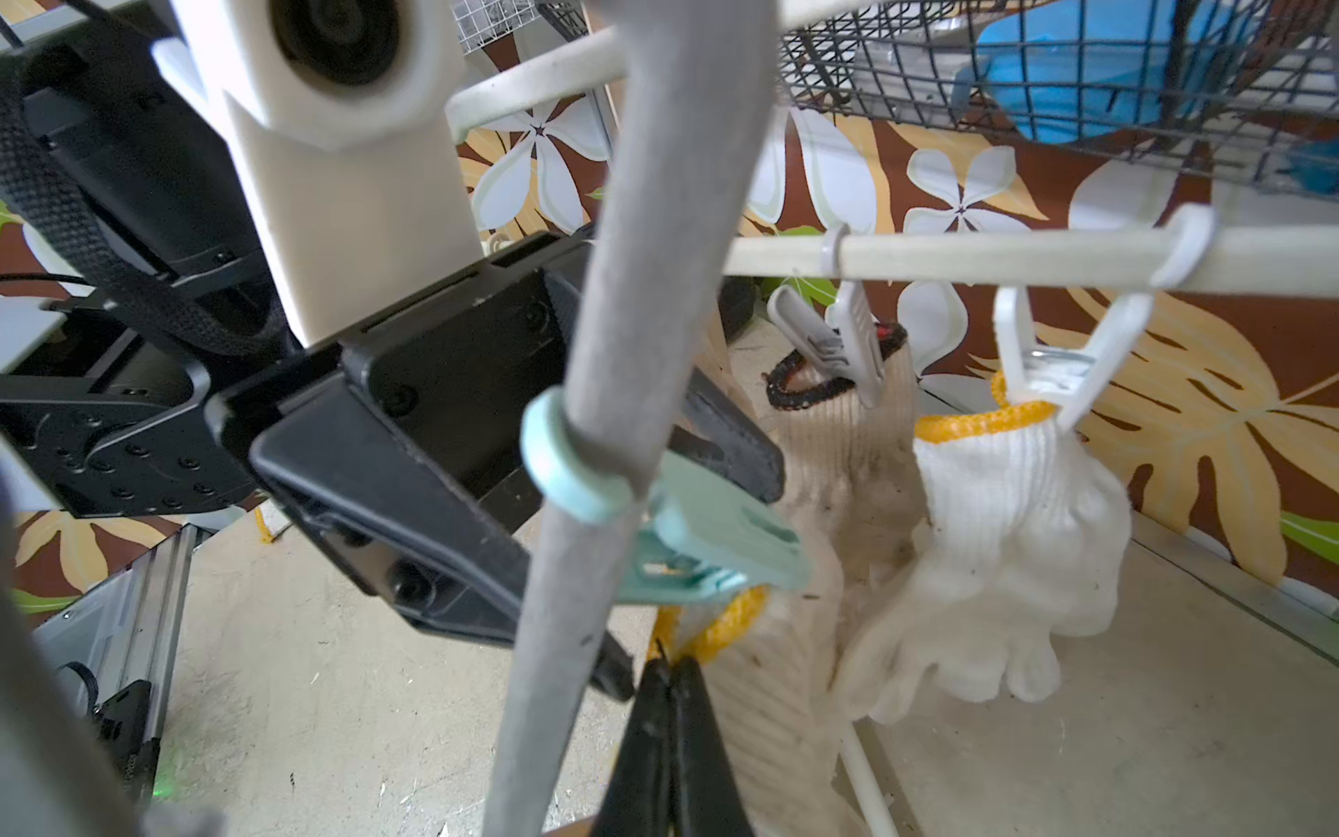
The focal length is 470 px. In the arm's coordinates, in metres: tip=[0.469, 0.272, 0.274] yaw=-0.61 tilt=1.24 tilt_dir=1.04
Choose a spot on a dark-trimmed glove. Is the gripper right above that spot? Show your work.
Dark-trimmed glove: at (847, 420)
Going straight down, the gripper lands at: (669, 685)
Gap right in the picture ≈ 0.058 m
Gap up in the picture ≈ 0.089 m
Picture right, in the arm's axes = (cos(yaw), sin(yaw)) = (cos(-0.61), sin(-0.61)) = (0.820, -0.573)
Picture up, in the arm's axes = (-sin(yaw), cos(yaw)) = (0.573, 0.820)
Move = gap right × picture right + gap up × picture up = 0.058 × (0.820, -0.573) + 0.089 × (0.573, 0.820) = (0.099, 0.040) m
Goal = tip + move = (0.469, 0.272) + (0.099, 0.040) = (0.568, 0.312) m
Distance to move = √(0.099² + 0.040²) = 0.107 m
Lined up (within 0.02 m)? 0.107 ≥ 0.02, so no
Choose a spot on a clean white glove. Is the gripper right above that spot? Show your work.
Clean white glove: at (1015, 521)
Going straight down, the gripper lands at: (669, 685)
Gap right in the picture ≈ 0.100 m
Gap up in the picture ≈ 0.051 m
Picture right, in the arm's axes = (cos(yaw), sin(yaw)) = (cos(-0.61), sin(-0.61)) = (0.820, -0.573)
Picture up, in the arm's axes = (-sin(yaw), cos(yaw)) = (0.573, 0.820)
Move = gap right × picture right + gap up × picture up = 0.100 × (0.820, -0.573) + 0.051 × (0.573, 0.820) = (0.111, -0.015) m
Goal = tip + move = (0.469, 0.272) + (0.111, -0.015) = (0.580, 0.257) m
Distance to move = √(0.111² + (-0.015)²) = 0.112 m
Lined up (within 0.02 m)? 0.112 ≥ 0.02, so no
